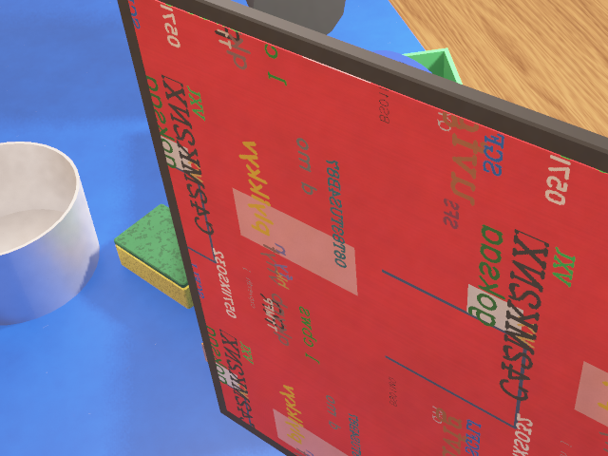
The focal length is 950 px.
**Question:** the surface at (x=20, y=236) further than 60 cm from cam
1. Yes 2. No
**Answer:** 1

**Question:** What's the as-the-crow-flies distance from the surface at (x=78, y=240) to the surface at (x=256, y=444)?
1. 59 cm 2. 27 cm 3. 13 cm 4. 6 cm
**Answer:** 2

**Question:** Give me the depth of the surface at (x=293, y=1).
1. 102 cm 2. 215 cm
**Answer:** 1

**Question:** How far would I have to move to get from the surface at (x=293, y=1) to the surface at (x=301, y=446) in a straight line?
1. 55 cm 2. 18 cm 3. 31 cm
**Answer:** 1

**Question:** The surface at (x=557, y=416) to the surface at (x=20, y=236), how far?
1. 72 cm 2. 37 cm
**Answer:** 1

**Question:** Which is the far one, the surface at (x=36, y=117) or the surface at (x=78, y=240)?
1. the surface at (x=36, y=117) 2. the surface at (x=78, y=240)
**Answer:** 1

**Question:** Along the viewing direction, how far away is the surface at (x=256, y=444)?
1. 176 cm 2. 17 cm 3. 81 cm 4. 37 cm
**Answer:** 3

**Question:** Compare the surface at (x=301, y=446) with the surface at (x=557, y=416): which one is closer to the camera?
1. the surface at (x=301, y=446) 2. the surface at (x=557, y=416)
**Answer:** 2

